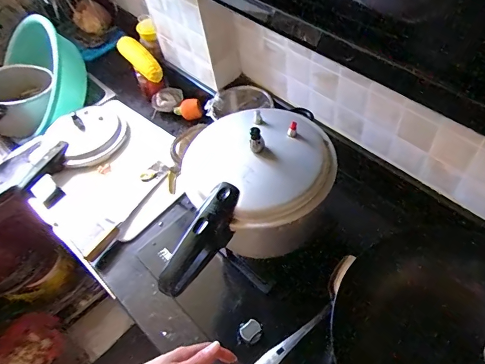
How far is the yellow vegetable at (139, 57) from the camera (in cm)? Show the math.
Edge pixels: (119, 38), (161, 82)
Real size ≈ 16.4 cm
Size in pixels = √((161 - 119)² + (82 - 38)²) = 61 px
Focal length ≈ 380 px
Distance = focal length × real size / size in pixels = 380 × 16.4 / 61 = 102.2 cm
